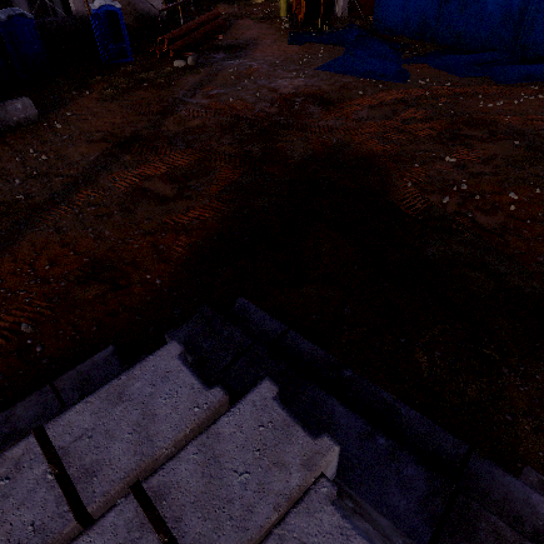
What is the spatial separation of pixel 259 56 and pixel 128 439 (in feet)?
63.8

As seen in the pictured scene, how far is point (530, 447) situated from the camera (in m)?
5.05

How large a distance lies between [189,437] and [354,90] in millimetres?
15248

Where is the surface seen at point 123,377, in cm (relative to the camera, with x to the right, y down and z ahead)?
(-90, 63, 255)

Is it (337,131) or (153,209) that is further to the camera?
(337,131)

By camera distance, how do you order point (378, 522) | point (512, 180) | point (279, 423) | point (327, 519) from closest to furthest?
point (327, 519) → point (279, 423) → point (378, 522) → point (512, 180)

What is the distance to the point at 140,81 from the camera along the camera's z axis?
1585 centimetres

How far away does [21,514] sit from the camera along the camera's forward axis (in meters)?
2.04

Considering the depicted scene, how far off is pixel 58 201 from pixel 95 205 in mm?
963

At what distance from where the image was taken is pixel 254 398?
7.87 ft

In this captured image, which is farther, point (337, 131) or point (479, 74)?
point (479, 74)

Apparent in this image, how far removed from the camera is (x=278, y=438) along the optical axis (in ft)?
7.29

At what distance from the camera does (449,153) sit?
10743mm

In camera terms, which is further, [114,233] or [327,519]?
[114,233]

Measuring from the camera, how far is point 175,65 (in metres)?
17.3

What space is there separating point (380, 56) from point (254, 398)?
61.5 feet

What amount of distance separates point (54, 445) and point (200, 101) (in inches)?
551

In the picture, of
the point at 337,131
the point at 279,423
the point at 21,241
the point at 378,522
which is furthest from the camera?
the point at 337,131

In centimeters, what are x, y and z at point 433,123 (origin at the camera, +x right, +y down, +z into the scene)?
(515, -478, 1220)

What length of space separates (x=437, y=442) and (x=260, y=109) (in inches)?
486

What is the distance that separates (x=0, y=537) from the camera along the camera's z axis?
198cm

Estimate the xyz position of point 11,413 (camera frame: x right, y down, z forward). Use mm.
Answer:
(-3250, 1745, 5345)

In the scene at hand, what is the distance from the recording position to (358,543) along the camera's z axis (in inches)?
73.4
